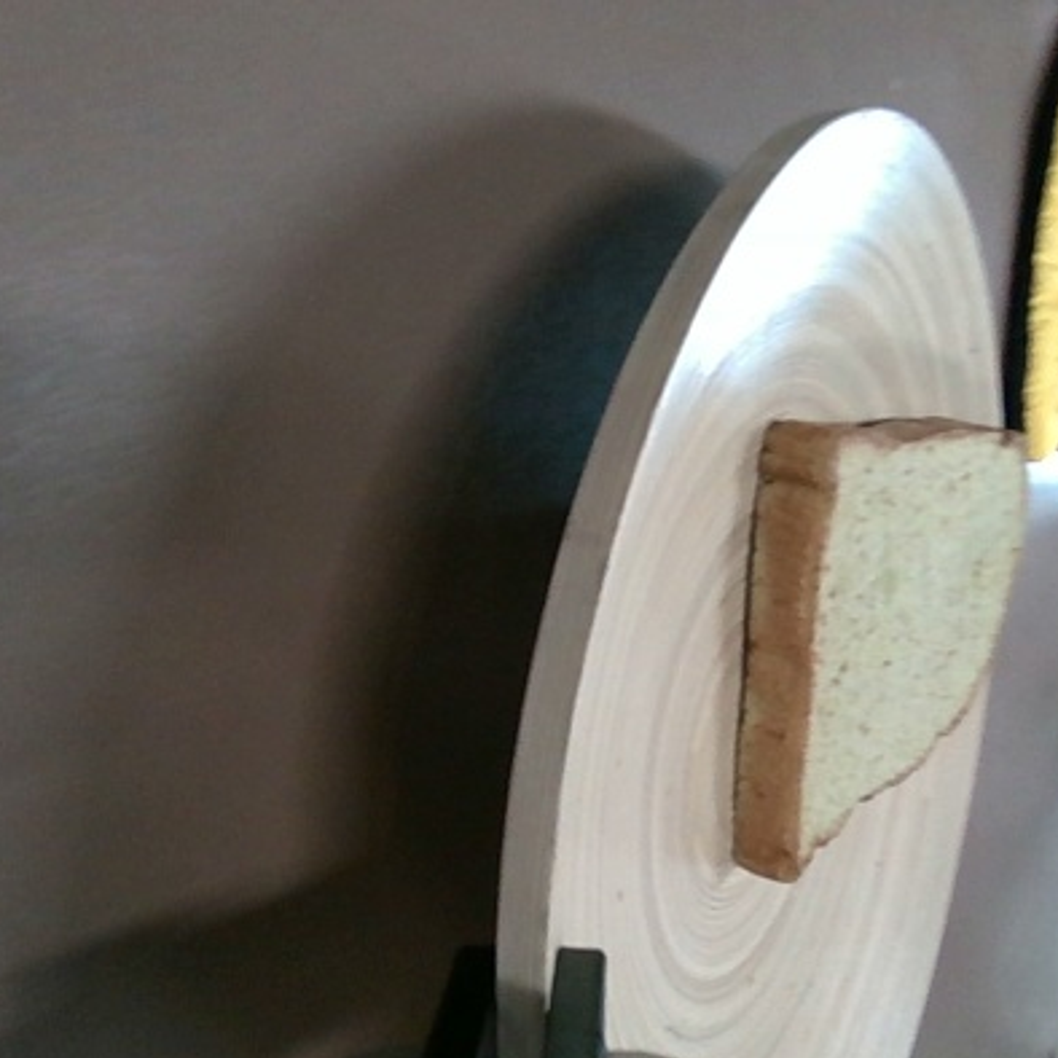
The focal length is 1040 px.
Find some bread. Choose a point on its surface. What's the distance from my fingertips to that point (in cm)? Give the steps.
Where the fingertips would meet: pixel (525, 1049), depth ≈ 16.4 cm
Bread: pixel (890, 522), depth ≈ 26.0 cm
Ahead = object depth - fingertip depth = 26.0 - 16.4 = 9.6 cm
Right of the fingertips ≈ 8.5 cm
Down from the fingertips ≈ -9.6 cm
Straight-line distance = √(ahead² + right² + down²) = √(9.6² + 8.5² + (-9.6)²) = 16.0 cm
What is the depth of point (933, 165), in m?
0.25
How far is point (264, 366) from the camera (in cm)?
15.4
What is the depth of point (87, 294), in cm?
13.1
